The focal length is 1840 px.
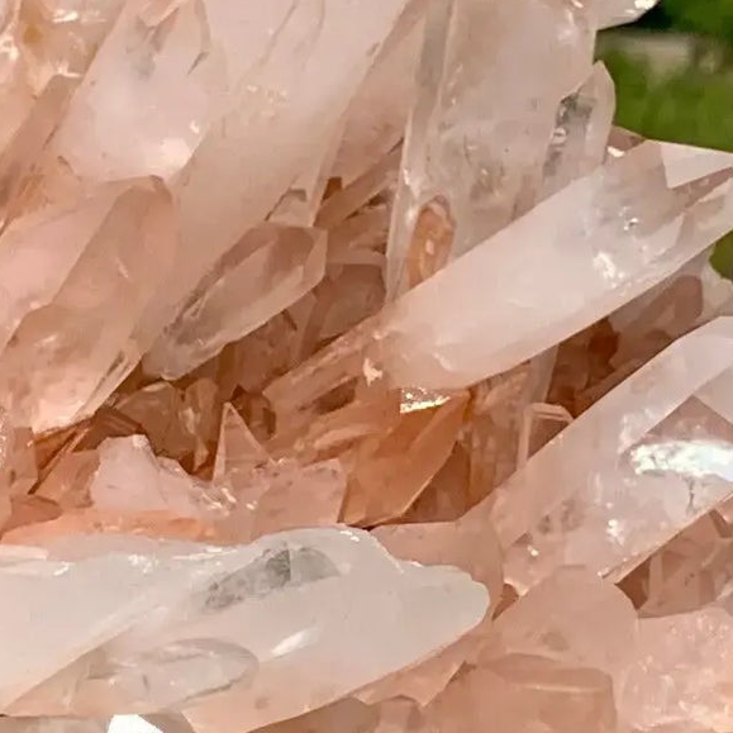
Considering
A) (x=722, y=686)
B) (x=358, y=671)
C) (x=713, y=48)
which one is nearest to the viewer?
(x=358, y=671)

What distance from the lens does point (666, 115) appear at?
975 centimetres

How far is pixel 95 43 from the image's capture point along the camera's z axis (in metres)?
0.72

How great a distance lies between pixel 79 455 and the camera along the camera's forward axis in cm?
67

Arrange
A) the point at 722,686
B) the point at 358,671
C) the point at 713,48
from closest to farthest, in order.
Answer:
the point at 358,671 < the point at 722,686 < the point at 713,48

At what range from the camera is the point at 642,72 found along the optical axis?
11919 millimetres

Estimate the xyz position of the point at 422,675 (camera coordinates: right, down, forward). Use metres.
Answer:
(0.02, 0.10, 0.62)

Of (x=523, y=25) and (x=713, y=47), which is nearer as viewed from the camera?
(x=523, y=25)

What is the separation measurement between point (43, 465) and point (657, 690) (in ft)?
0.78

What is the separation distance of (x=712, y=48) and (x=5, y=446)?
60.2ft

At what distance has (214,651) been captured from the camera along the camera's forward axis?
1.82 ft

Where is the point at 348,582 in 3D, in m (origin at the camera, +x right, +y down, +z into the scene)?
(-0.01, 0.07, 0.55)

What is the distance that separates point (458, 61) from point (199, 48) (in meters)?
0.09

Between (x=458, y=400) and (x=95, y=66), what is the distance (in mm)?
178

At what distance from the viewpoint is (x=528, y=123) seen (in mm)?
674

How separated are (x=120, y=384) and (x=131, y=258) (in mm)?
72

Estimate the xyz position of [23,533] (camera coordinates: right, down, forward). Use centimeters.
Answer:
(-12, 6, 63)

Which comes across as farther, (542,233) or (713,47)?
(713,47)

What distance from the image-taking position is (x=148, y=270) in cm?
62

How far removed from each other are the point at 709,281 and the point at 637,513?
0.55 feet

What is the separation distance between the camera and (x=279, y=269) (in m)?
0.67

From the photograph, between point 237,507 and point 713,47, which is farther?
point 713,47

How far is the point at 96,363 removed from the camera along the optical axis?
0.64 m
